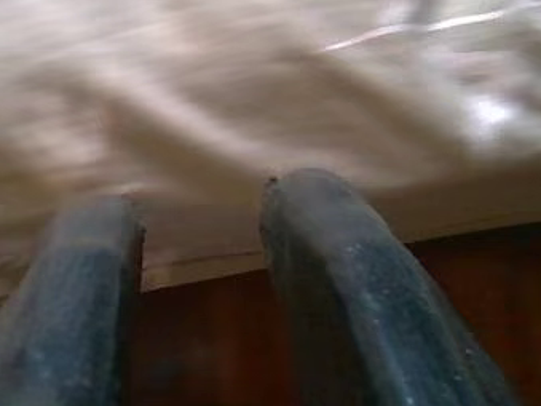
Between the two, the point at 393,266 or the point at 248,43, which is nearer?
the point at 393,266

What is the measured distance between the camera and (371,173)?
331 millimetres

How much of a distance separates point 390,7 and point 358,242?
248mm

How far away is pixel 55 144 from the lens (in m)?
0.298

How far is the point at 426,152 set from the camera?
12.87 inches

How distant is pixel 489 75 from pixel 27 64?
21.6 centimetres

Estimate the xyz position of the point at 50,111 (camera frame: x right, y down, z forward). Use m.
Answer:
(-0.103, -0.043, 0.288)

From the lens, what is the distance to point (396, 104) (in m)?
0.313

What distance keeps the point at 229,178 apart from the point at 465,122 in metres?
0.117

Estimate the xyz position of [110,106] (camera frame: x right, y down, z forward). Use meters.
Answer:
(-0.075, -0.045, 0.292)

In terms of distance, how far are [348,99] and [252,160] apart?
0.177 ft

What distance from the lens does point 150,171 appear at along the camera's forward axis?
31.4 centimetres

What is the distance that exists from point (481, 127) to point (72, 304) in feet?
0.947

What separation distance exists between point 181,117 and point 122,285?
23.6 cm

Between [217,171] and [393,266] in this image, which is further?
[217,171]

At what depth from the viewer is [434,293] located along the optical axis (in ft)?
0.237

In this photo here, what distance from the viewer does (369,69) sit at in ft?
0.998

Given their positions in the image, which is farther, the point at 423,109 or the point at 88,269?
the point at 423,109

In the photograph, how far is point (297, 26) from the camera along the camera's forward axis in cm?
29.4

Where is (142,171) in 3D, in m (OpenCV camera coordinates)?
(-0.064, -0.015, 0.313)

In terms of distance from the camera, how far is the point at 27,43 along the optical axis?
0.906 feet
